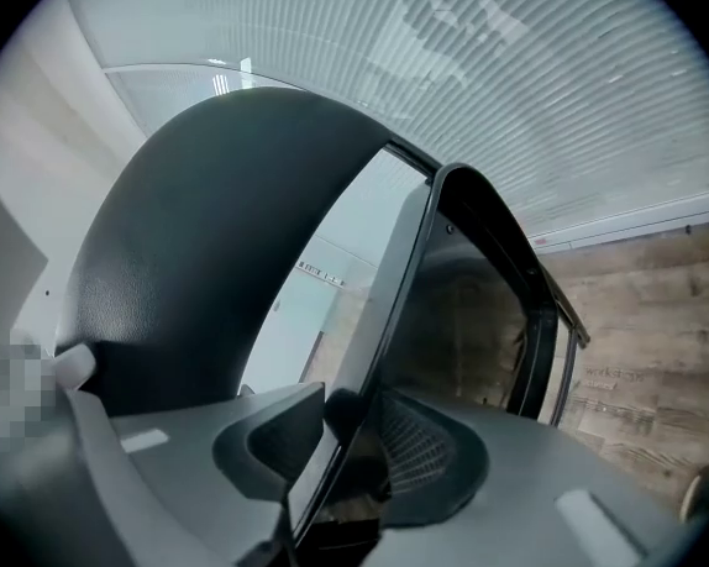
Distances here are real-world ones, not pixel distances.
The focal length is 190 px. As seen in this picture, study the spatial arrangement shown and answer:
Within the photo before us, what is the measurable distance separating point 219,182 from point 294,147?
65 millimetres

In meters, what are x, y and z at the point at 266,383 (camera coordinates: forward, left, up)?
(3.183, 1.747, -1.949)

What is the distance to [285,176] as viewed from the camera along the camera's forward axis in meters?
0.129

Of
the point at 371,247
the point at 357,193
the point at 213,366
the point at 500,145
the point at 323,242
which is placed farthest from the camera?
the point at 323,242

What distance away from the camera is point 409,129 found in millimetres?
469

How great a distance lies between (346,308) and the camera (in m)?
3.158

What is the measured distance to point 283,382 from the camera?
331.3 cm

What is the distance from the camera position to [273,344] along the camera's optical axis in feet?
10.941

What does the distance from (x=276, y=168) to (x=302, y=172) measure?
2.0 centimetres

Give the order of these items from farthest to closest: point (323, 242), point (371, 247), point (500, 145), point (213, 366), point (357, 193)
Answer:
point (323, 242) → point (371, 247) → point (357, 193) → point (500, 145) → point (213, 366)

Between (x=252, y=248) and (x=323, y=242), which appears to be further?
(x=323, y=242)

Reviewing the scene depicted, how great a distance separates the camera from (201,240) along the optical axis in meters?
0.108

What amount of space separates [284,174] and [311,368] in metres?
3.900

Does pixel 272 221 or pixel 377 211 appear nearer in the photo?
pixel 272 221

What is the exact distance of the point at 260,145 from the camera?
122 mm

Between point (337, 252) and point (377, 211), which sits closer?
point (377, 211)

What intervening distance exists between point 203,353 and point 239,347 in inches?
1.03

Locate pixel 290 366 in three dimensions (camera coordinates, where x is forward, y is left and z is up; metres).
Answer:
(3.406, 1.274, -1.638)

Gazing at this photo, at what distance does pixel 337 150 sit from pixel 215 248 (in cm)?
12.7

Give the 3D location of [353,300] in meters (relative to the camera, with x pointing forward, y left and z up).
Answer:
(2.955, 0.011, -0.276)

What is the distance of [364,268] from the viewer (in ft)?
6.224

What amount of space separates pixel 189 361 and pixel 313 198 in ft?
0.497

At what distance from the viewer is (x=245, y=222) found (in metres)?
0.120
